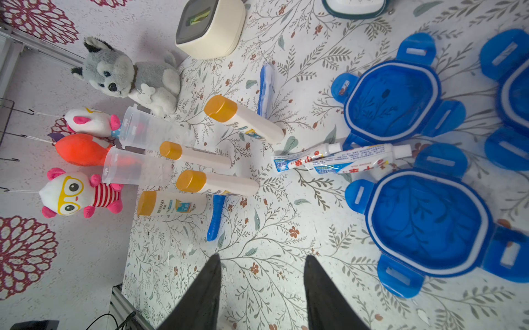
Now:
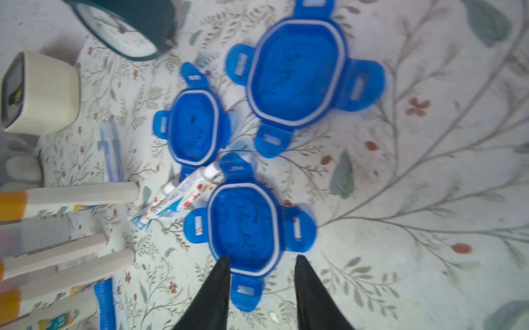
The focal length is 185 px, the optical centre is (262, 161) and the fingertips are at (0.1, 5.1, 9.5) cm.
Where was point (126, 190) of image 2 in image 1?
[278, 133]
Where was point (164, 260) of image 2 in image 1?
[291, 206]
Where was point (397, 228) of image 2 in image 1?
out of view
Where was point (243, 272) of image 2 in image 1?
[405, 260]
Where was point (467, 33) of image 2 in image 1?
out of view
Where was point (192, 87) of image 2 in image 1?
[403, 60]
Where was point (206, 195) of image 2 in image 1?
[374, 171]
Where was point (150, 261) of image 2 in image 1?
[274, 200]
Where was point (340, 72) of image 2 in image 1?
out of view
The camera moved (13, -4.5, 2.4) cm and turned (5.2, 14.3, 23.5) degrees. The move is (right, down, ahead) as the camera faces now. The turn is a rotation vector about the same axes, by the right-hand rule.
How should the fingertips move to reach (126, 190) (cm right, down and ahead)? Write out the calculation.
Match in image 1: (278, 133)
Lens distortion: small
Corrected for the turn = (278, 133) rotated by (-5.2, -14.3, -23.5) degrees = (224, 155)
Parallax in x = 224 − 126 = 98 px
Pixels from centre = 224 − 262 = -38 px
Depth = (focal length × move right − pixels from centre × move ahead) ÷ parallax = (185 × 13 − (-38) × 2.4) ÷ 98 = (2405 − (-91.2)) ÷ 98 = 2496.2 ÷ 98 = 25.5 cm
Right of the camera ≈ -18.8 cm
Down from the camera ≈ 3.8 cm
From the fingertips = (right, down, depth) − fingertips = (-18.8, 3.8, 25.5) − (0.1, 5.1, 9.5) = (-18.9, -1.3, 16.0) cm
If I closed now, would that point be between the fingertips? no
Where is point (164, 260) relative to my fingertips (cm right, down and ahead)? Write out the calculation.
Match in image 1: (291, 206)
Lens distortion: small
Corrected for the turn = (291, 206) rotated by (-5.2, -14.3, -23.5) degrees = (265, 217)
Parallax in x = 265 − 164 = 101 px
Pixels from centre = 265 − 262 = 3 px
Depth = (focal length × move right − pixels from centre × move ahead) ÷ parallax = (185 × 13 − 3 × 2.4) ÷ 101 = (2405 − 7.2) ÷ 101 = 2397.8 ÷ 101 = 23.7 cm
Right of the camera ≈ -12.6 cm
Down from the camera ≈ 11.9 cm
From the fingertips = (right, down, depth) − fingertips = (-12.6, 11.9, 23.7) − (0.1, 5.1, 9.5) = (-12.7, 6.8, 14.2) cm
If I closed now, would that point be between the fingertips? no
